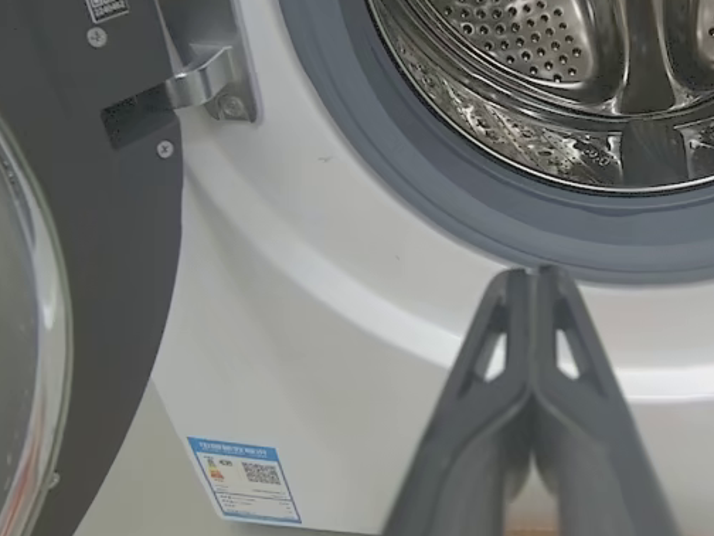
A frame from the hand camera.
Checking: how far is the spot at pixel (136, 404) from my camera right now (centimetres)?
38.1 centimeters
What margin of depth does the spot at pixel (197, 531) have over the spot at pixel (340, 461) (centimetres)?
12.0 centimeters
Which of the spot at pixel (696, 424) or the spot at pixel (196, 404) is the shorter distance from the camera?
the spot at pixel (696, 424)
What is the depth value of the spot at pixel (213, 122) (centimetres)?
39.5 centimeters
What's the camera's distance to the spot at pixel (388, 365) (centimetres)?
45.2 centimeters
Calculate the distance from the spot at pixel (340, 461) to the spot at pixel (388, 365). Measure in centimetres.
12.1 centimeters
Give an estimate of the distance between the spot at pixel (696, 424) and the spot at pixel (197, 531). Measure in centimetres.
44.1 centimeters
